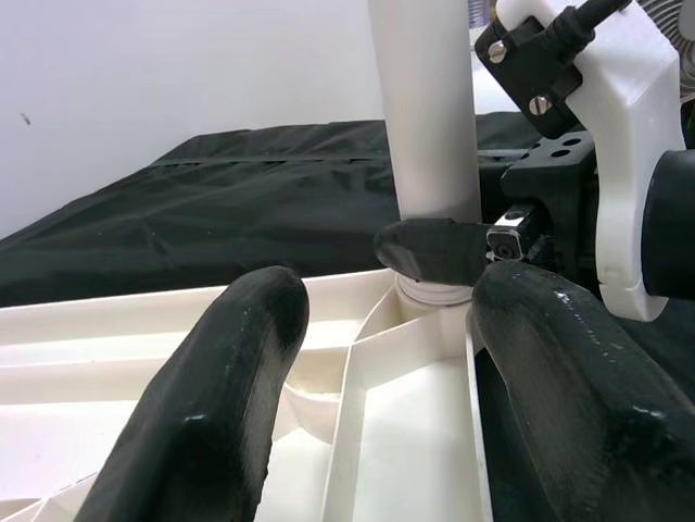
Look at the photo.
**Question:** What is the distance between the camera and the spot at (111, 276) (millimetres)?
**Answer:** 315

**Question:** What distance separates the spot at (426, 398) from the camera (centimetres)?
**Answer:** 18.7

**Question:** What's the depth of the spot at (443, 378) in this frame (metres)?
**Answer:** 0.193

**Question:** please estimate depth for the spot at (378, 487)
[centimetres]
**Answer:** 16.1

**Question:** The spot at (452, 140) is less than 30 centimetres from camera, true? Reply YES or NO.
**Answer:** YES

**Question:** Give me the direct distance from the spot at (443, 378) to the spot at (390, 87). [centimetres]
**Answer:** 12.2

